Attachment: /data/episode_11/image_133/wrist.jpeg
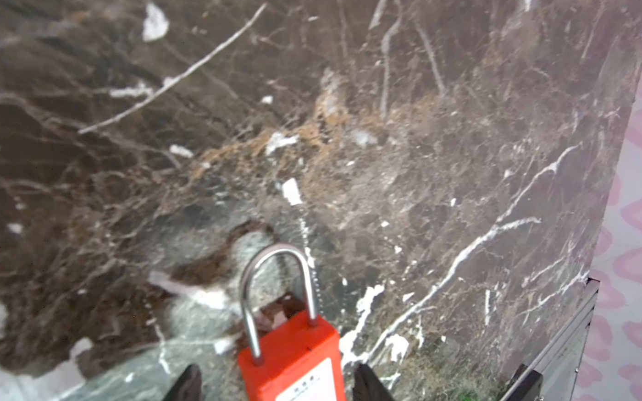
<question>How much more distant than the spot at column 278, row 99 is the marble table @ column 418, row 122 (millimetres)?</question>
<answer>55 millimeters.</answer>
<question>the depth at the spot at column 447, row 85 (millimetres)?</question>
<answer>173 millimeters.</answer>
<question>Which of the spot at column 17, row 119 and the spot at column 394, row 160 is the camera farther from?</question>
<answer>The spot at column 394, row 160.</answer>
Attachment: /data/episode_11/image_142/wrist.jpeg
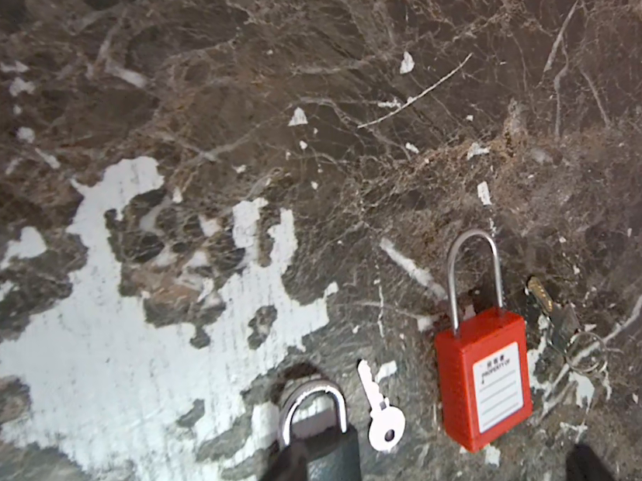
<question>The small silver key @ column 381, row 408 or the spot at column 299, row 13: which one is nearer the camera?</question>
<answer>The spot at column 299, row 13.</answer>
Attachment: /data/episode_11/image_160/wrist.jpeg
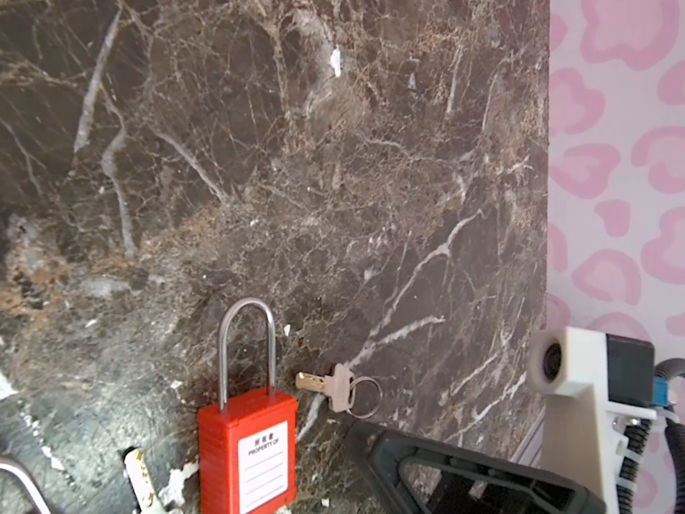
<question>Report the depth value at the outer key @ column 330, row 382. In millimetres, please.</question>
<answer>246 millimeters.</answer>
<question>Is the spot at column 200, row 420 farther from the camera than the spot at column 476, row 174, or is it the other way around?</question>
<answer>The spot at column 476, row 174.</answer>
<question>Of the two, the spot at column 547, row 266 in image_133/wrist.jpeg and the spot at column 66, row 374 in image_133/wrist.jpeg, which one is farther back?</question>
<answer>The spot at column 547, row 266 in image_133/wrist.jpeg.</answer>
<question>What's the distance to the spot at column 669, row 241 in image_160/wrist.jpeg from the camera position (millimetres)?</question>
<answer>527 millimeters.</answer>
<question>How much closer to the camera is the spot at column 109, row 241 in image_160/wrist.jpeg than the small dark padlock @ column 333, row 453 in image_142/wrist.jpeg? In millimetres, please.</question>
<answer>52 millimeters.</answer>
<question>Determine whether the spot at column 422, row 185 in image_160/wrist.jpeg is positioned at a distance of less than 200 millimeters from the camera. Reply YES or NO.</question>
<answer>NO.</answer>
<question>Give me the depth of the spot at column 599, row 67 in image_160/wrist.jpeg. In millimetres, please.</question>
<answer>516 millimeters.</answer>
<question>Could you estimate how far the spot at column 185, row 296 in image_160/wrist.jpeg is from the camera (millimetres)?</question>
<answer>178 millimeters.</answer>
